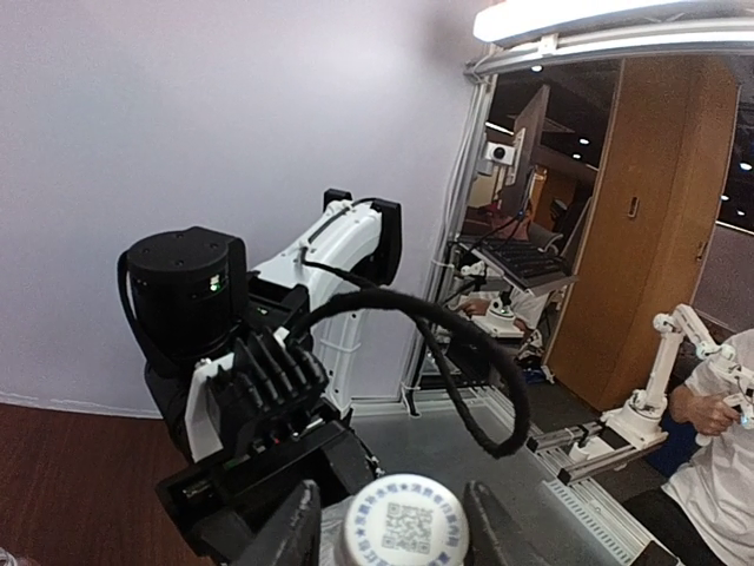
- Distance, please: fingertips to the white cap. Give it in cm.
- Approximately 1.7 cm.
